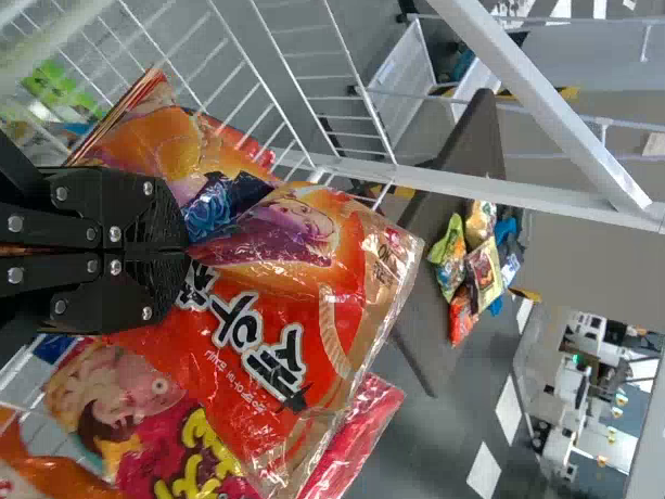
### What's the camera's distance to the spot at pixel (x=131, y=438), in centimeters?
27.9 cm

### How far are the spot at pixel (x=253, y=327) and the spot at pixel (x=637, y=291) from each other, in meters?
2.147 m

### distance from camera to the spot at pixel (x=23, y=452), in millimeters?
285 mm

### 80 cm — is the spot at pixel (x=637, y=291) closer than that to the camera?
No

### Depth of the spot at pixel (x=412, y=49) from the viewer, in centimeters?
208.2 cm

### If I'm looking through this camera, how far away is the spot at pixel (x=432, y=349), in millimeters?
1346 mm

